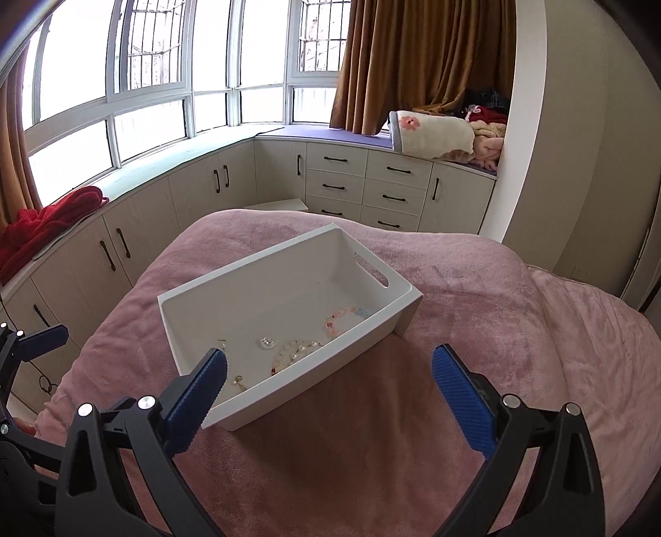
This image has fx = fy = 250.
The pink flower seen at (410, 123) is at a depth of 42 inches.
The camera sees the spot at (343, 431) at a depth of 10 inches.
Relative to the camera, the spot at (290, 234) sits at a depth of 20 inches.
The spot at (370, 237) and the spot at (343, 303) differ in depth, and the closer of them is the spot at (343, 303).
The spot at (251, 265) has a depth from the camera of 13 inches.
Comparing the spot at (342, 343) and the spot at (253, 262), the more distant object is the spot at (253, 262).
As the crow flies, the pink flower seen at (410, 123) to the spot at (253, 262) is 45 inches.
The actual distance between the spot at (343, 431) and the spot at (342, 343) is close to 5 inches.
